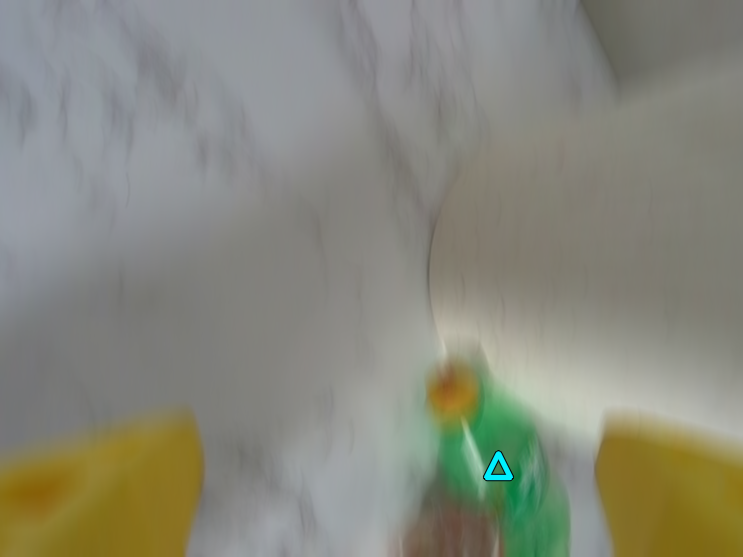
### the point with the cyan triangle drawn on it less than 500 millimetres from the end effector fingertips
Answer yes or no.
Yes

